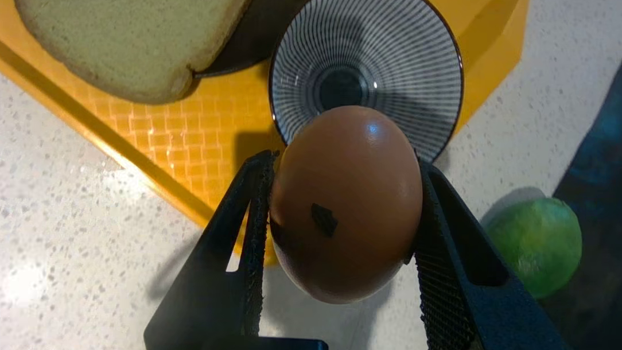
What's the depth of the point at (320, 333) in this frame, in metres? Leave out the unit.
0.292
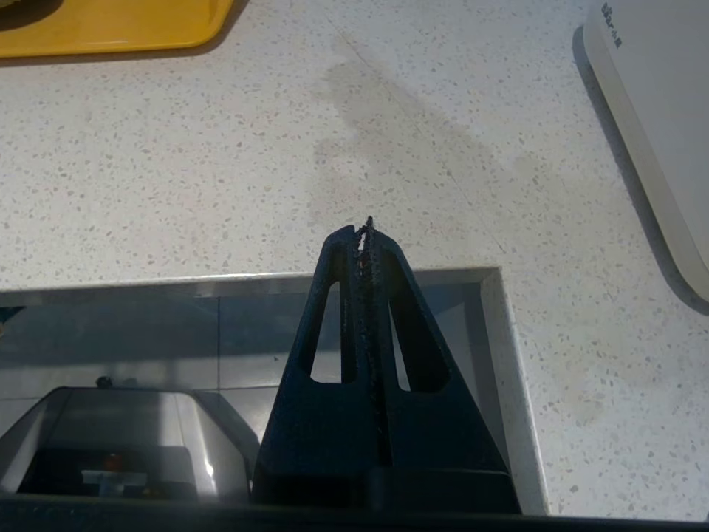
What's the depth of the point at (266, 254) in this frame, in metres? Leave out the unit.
0.297
